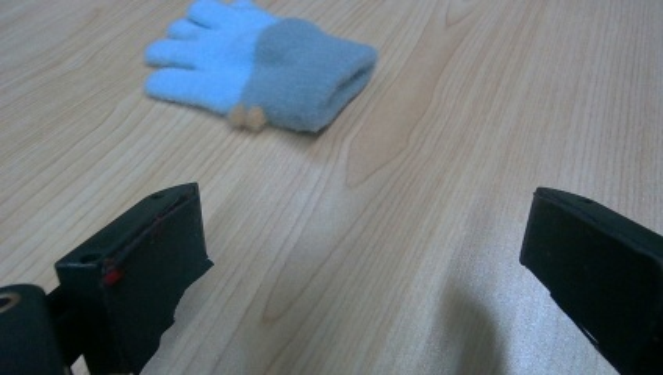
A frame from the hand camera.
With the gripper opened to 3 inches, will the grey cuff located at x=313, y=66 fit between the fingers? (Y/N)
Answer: Y
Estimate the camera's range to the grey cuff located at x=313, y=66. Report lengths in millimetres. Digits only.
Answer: 155
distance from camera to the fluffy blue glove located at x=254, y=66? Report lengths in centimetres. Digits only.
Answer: 16.8
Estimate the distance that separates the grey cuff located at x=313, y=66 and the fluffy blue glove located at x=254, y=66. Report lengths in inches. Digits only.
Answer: 1.3
